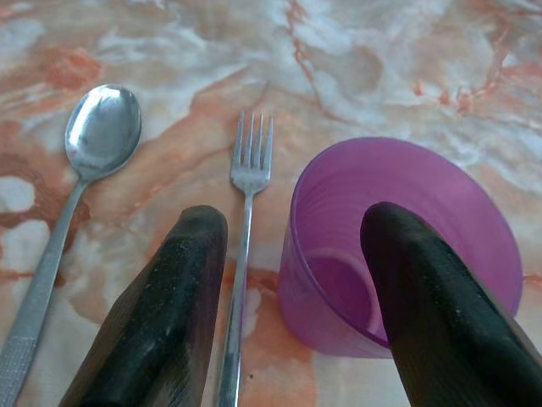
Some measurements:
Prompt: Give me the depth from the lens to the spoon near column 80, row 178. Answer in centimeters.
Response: About 19 centimeters

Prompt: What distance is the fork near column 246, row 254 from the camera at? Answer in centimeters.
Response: About 18 centimeters

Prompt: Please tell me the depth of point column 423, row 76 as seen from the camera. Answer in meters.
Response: About 0.30 meters

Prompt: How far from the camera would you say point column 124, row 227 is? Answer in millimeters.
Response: About 181 millimeters

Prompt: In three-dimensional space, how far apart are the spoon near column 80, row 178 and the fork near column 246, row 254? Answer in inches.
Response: About 4 inches

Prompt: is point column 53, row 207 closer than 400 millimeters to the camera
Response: Yes

